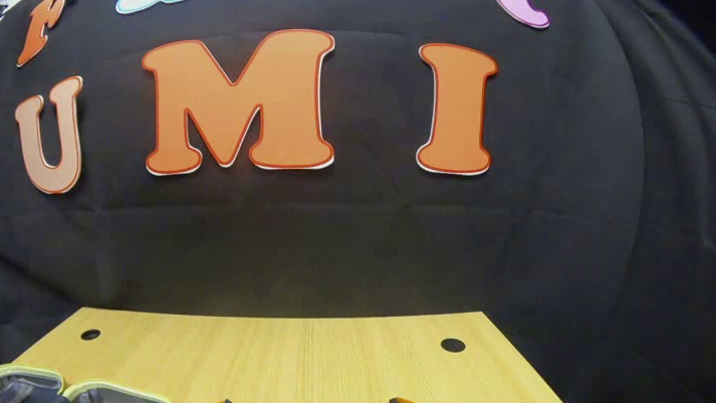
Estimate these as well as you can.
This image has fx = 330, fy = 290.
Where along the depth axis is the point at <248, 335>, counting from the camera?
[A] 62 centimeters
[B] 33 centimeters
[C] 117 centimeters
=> [A] 62 centimeters
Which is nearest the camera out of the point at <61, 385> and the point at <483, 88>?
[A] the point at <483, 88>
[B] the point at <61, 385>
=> [B] the point at <61, 385>
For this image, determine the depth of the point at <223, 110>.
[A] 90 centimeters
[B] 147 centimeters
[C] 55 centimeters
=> [C] 55 centimeters
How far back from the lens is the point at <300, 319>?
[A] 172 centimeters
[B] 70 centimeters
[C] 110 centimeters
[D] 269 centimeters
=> [B] 70 centimeters
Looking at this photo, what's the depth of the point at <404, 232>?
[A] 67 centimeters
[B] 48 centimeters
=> [A] 67 centimeters
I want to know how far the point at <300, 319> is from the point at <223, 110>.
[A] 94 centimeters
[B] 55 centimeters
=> [B] 55 centimeters
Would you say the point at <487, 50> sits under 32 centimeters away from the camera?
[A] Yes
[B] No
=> [B] No
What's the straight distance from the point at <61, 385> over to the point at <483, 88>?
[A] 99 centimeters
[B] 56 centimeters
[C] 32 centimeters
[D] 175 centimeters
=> [A] 99 centimeters
